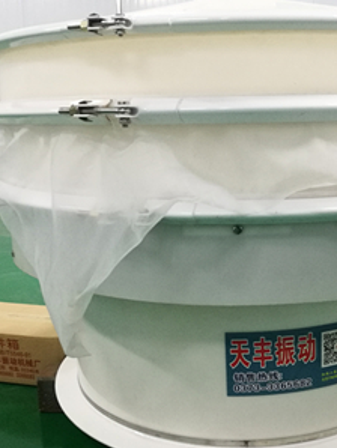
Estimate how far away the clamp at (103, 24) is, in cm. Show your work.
Opposite edges: (68, 25), (131, 28)
Actual size ≈ 9.0 cm
Size in the image = √((131 - 68)² + (28 - 25)²) = 63 px
Focal length ≈ 590 px
Distance = focal length × actual size / size in the image = 590 × 9.0 / 63 = 84.3 cm
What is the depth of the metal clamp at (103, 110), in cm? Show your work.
Opposite edges: (59, 108), (137, 114)
Actual size ≈ 11.6 cm
Size in the image = √((137 - 59)² + (114 - 108)²) = 78 px
Distance = focal length × actual size / size in the image = 590 × 11.6 / 78 = 87.7 cm
